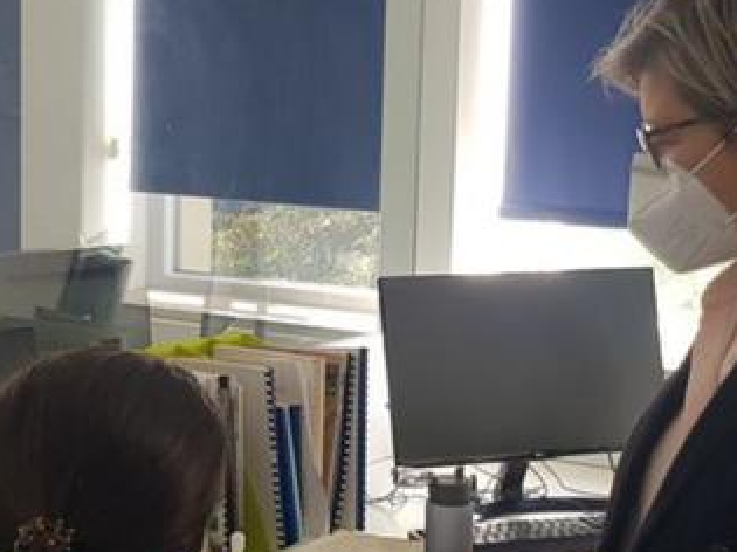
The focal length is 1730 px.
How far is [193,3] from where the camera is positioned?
13.7ft

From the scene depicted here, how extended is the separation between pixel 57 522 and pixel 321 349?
66.4 inches

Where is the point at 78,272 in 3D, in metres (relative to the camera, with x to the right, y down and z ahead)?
(-0.50, -0.01, 3.00)

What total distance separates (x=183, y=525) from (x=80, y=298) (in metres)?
1.71

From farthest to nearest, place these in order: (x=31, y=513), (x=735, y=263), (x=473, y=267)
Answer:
(x=473, y=267) > (x=735, y=263) > (x=31, y=513)

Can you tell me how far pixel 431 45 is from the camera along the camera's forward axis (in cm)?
410

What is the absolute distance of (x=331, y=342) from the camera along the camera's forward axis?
13.1 ft

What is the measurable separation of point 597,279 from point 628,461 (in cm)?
146

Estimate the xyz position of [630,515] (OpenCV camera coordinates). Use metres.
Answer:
(0.28, 0.26, 1.87)

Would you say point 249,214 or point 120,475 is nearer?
point 120,475

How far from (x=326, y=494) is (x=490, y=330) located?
514mm

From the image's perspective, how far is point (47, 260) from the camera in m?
2.94

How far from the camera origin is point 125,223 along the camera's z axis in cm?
430

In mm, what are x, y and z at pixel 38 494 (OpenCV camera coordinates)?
(-250, 166, 1296)

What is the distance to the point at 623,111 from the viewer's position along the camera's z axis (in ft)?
12.7

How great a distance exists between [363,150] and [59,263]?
1.31 meters

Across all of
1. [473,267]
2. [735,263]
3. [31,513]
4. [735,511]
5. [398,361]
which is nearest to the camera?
[31,513]

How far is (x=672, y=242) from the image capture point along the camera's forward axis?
2121 millimetres

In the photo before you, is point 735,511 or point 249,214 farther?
point 249,214

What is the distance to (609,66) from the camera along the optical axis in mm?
1959

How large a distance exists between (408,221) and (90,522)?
9.49 feet

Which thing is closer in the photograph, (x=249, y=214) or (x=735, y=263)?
(x=735, y=263)

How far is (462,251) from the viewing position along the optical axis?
13.6 feet
